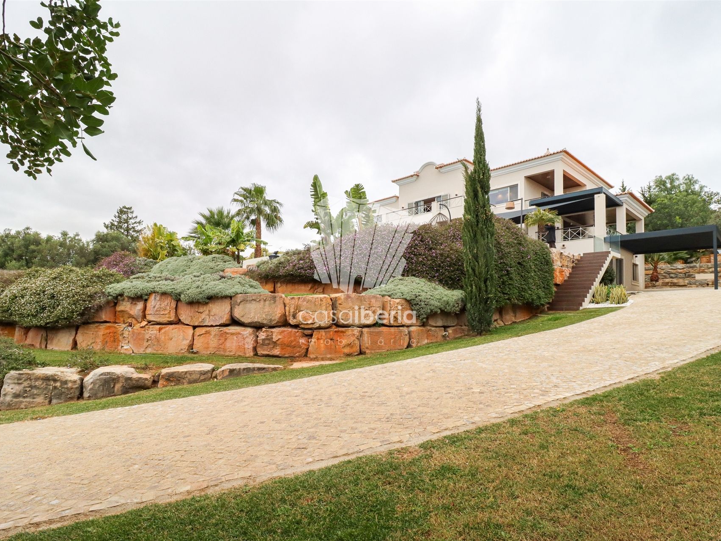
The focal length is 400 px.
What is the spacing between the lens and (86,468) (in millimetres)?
3841

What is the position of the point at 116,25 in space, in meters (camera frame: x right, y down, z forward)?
(-1.47, -1.47, 2.44)

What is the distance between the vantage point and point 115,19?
2.64 m

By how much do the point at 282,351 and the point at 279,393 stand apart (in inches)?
154

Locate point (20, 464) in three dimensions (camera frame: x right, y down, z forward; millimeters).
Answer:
(-3407, 1945, 4077)

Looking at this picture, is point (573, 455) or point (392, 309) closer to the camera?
point (573, 455)

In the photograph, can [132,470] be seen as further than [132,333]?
No

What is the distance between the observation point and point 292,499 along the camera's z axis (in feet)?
9.82

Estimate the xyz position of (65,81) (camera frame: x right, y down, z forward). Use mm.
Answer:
(-1501, -961, 2069)

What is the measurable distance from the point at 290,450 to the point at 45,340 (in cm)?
1154

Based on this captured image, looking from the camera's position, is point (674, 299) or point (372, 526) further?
point (674, 299)

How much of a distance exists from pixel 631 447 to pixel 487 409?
4.96 ft

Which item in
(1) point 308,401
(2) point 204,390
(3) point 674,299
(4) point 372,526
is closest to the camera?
(4) point 372,526

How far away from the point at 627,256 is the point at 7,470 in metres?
26.6

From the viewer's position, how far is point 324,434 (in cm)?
433

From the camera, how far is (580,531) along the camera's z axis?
2480 millimetres

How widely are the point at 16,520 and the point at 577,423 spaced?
4.86 m

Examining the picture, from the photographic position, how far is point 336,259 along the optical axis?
1369 centimetres

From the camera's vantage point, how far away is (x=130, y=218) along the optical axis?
45.8m

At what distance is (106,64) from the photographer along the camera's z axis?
8.04 ft

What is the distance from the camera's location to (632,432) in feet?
12.5

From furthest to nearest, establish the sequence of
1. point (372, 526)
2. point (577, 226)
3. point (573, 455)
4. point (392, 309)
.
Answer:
point (577, 226)
point (392, 309)
point (573, 455)
point (372, 526)

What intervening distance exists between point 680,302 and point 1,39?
16685 millimetres
